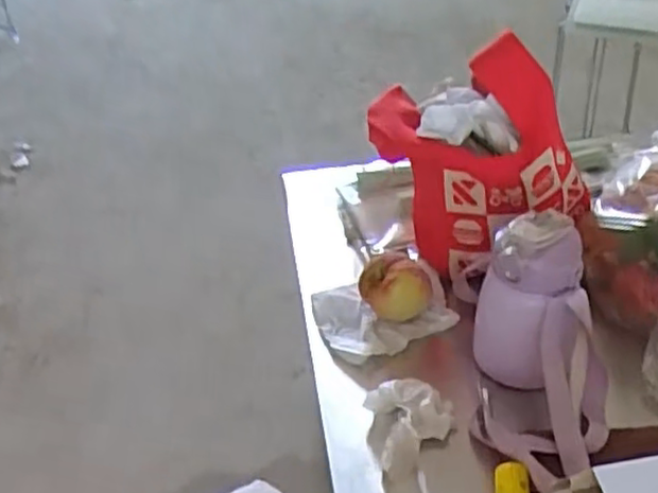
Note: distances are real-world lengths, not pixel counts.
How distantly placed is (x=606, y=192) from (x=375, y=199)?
34.2cm

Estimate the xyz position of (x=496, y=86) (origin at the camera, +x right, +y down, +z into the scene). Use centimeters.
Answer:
(19.9, -19.1, 86.7)

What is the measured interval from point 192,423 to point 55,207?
101.8 centimetres

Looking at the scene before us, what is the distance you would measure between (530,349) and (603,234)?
19.0cm

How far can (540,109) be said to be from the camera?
858 mm

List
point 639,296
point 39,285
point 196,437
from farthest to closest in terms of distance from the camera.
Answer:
1. point 39,285
2. point 196,437
3. point 639,296

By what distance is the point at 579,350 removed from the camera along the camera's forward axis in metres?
0.695

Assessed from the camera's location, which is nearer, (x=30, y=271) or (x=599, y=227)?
(x=599, y=227)

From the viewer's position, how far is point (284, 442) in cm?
139.6

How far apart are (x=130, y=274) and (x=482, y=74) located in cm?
117.8

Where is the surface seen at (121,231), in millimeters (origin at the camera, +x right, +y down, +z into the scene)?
(-536, -38, 1998)

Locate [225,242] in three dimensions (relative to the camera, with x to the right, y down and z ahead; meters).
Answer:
(-0.237, -0.009, 1.751)

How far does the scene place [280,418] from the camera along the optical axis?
140.1 centimetres

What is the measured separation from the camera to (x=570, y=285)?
0.663m

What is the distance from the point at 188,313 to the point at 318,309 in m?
0.861

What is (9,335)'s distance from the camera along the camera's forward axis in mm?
1684

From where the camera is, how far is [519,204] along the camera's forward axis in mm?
807

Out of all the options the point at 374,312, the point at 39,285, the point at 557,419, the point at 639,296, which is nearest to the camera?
the point at 557,419

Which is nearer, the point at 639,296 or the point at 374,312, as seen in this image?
the point at 639,296

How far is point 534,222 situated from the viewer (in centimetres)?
68.5

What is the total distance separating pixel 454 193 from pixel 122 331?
969 mm

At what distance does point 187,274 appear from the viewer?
1.755 metres

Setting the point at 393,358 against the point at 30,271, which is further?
the point at 30,271
